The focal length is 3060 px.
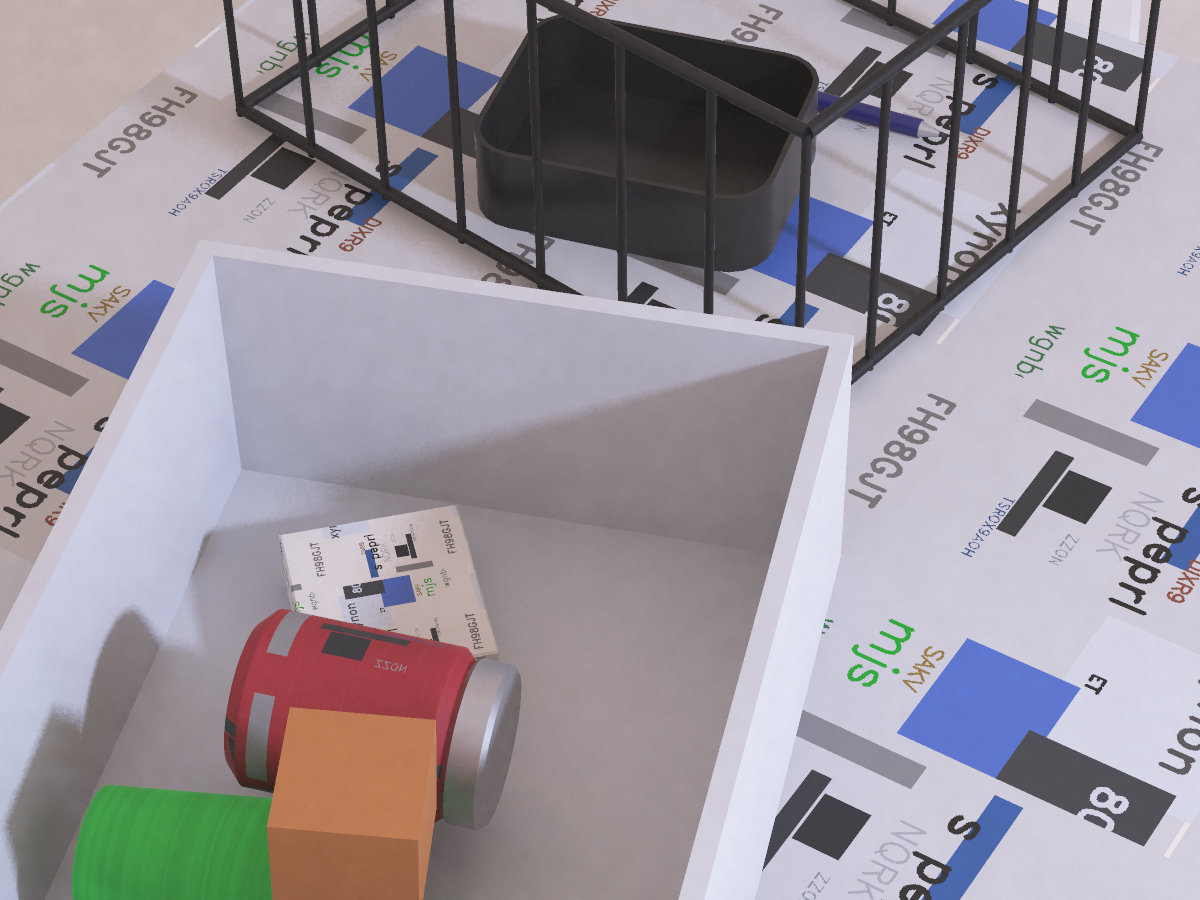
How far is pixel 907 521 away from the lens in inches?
49.33

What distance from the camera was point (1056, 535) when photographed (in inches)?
49.05

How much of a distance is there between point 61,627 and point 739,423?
10.86 inches

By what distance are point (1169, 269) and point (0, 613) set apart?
0.533 metres

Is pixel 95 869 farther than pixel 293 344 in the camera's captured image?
No

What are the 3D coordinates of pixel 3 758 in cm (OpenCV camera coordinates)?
(-20.5, 10.6, 105.2)

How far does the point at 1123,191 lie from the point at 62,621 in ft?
1.846

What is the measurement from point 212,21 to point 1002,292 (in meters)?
1.587

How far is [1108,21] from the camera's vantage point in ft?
6.639

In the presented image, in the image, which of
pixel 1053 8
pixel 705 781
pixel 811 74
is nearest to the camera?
pixel 705 781

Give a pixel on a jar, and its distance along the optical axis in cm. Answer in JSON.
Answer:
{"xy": [376, 686], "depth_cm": 107.7}

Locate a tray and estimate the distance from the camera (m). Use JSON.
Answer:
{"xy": [652, 145], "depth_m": 1.427}

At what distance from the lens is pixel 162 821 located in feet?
3.493

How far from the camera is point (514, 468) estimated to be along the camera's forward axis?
1237 millimetres

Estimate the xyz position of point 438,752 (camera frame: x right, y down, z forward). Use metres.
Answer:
(-0.057, 0.106, 1.072)

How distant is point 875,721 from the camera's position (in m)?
1.176

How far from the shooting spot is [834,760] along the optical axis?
1.162m

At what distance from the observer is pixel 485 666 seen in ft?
3.578

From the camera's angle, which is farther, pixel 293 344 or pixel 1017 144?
pixel 1017 144
